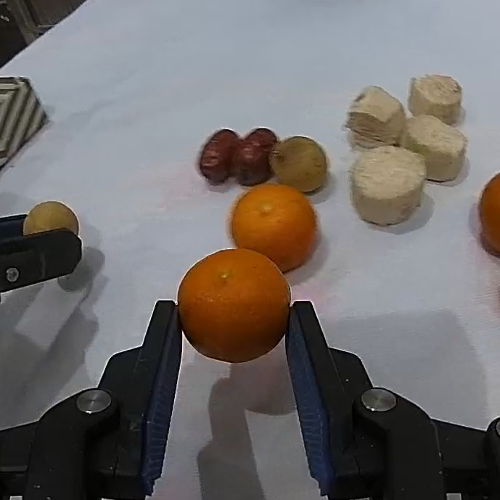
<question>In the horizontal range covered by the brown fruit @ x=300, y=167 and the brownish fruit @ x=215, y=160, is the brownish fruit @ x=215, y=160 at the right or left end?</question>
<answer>left</answer>
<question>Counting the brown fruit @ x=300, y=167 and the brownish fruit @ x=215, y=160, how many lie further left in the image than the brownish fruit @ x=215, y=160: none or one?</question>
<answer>none</answer>
